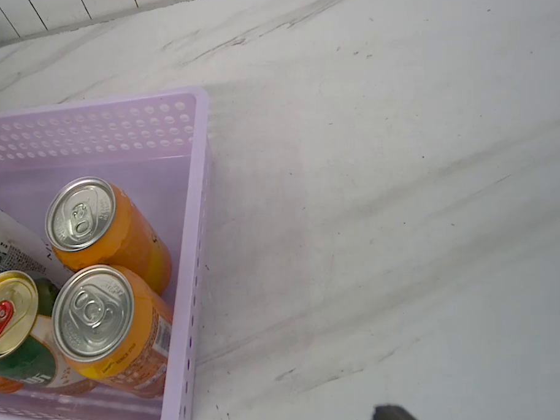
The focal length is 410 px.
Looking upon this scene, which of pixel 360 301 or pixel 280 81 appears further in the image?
pixel 280 81

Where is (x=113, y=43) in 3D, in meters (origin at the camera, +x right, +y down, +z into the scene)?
(-0.221, -0.207, 0.504)

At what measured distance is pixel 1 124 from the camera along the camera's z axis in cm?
36.7

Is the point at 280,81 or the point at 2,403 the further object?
the point at 280,81

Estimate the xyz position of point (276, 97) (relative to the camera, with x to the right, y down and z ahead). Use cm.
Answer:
(-0.7, -10.8, 43.5)

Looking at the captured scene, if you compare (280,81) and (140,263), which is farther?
(280,81)

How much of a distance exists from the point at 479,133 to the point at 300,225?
16.4cm

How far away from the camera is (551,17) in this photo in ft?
1.464

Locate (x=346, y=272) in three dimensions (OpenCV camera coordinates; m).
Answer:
(0.046, 0.045, 0.350)

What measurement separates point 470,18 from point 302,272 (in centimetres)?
29.2

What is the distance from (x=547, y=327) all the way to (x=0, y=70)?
2.122ft

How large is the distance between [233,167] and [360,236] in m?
0.128

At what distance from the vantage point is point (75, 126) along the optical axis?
1.215ft

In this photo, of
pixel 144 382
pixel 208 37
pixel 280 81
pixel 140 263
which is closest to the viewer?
pixel 144 382

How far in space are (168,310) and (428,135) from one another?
265 mm

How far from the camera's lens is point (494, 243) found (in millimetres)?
356

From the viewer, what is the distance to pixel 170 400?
0.237 m

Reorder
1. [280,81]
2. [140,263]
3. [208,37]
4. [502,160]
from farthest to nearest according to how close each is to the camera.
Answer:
[208,37], [280,81], [502,160], [140,263]

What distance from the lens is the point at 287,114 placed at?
0.424 m

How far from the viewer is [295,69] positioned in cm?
44.9

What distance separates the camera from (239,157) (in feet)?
1.332

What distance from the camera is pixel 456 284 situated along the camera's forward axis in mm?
343

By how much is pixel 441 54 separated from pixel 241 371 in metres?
0.330
